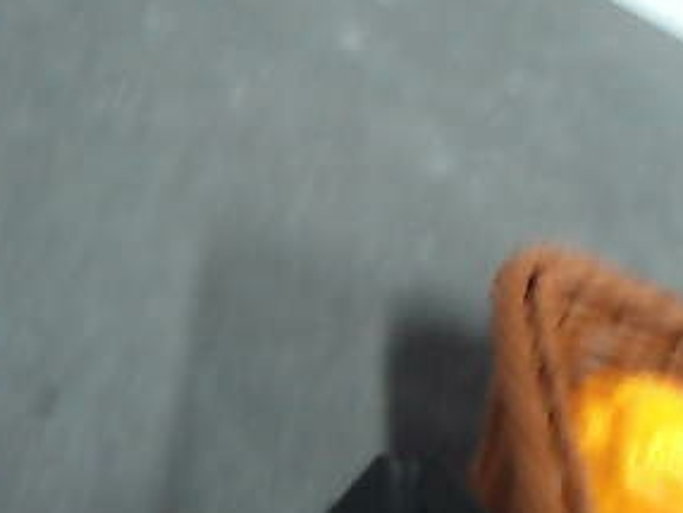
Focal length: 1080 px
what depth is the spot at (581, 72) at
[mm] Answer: About 628mm.
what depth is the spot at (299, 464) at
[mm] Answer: About 291mm.
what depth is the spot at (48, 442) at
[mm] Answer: About 258mm.
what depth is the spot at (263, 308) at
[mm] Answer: About 329mm.
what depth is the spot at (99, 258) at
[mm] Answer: About 309mm.
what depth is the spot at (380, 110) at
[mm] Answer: About 461mm.
